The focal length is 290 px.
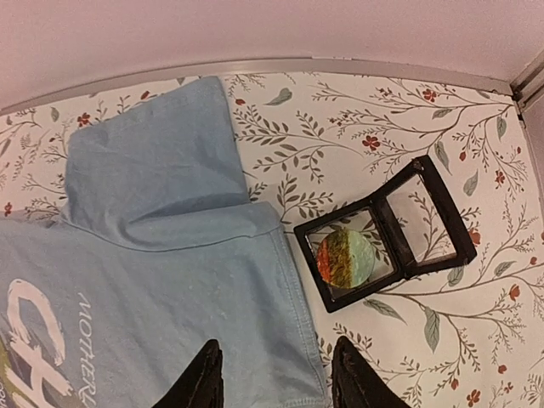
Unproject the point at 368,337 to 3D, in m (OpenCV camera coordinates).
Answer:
(0.074, 0.105, 0.200)

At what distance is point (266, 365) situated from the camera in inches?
7.77

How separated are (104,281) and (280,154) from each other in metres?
0.191

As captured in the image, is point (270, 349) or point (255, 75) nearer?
point (270, 349)

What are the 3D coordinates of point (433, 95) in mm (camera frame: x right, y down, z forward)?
(164, -109, 253)

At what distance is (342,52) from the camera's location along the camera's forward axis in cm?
27.1

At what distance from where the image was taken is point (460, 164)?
0.233 metres

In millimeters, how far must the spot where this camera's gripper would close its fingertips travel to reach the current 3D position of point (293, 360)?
124

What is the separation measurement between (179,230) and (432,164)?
190mm

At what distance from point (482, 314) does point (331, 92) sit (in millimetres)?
248

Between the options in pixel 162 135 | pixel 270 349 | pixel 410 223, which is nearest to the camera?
pixel 270 349

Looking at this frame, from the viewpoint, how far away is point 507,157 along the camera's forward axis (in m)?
0.233

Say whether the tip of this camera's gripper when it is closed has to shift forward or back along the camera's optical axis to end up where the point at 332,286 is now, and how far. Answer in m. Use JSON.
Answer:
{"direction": "forward", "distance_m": 0.109}

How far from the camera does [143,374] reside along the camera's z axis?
197 millimetres

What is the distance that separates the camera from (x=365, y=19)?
8.89 inches

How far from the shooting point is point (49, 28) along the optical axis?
19.8cm

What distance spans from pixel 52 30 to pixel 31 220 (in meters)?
0.203

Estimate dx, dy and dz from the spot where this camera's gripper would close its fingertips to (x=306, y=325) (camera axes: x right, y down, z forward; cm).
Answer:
(2.3, 4.0, 11.0)

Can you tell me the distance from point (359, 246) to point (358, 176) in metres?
0.062

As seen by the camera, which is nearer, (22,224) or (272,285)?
(272,285)

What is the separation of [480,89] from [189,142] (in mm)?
328

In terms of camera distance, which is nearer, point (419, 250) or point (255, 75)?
point (419, 250)

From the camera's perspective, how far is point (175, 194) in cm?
23.6

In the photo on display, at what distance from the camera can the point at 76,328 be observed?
0.207 meters

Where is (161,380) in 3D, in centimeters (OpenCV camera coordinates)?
(-9.2, 14.6, 19.5)

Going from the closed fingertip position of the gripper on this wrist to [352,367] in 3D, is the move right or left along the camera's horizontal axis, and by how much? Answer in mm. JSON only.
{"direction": "right", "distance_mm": 21}

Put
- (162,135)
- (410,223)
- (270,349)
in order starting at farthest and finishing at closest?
(162,135) → (410,223) → (270,349)
